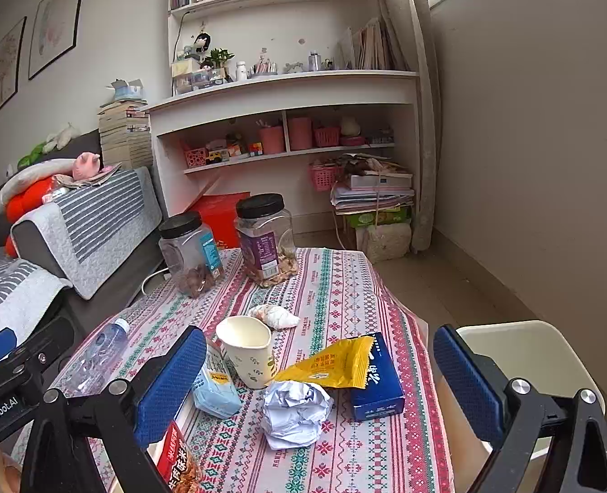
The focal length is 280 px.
* **more remote of the spot at pixel <280, 282> and the spot at pixel <384, 192>:** The spot at pixel <384, 192>
* **camera-to-spot at pixel <335, 483> distance:** 7.9 in
* **sensor-to-spot at pixel <260, 81> distance:** 30.6 in
* **the spot at pixel <484, 279> vs the spot at pixel <522, 71> nearer:** The spot at pixel <522, 71>
